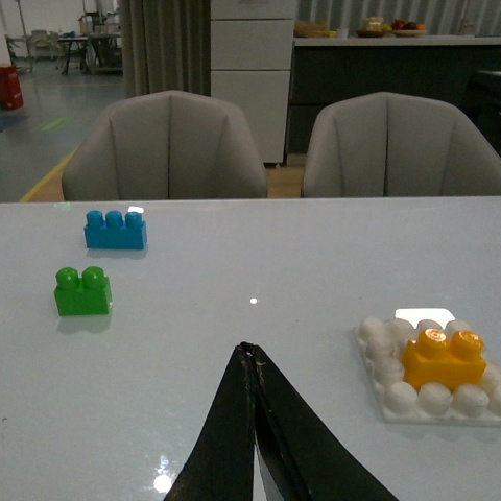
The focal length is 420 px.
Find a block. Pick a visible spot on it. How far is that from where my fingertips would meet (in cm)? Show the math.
Where the fingertips would meet: pixel (235, 344), depth ≈ 10.2 cm
Block: pixel (110, 232), depth ≈ 66.4 cm
Ahead = object depth − fingertip depth = 66.4 − 10.2 = 56.2 cm
Right of the fingertips ≈ -15.0 cm
Down from the fingertips ≈ -6.0 cm
Distance = √(ahead² + right² + down²) = √(56.2² + (-15.0)² + (-6.0)²) = 58.5 cm
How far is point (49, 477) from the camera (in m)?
0.345
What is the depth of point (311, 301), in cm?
55.8
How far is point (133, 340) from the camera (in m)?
0.491
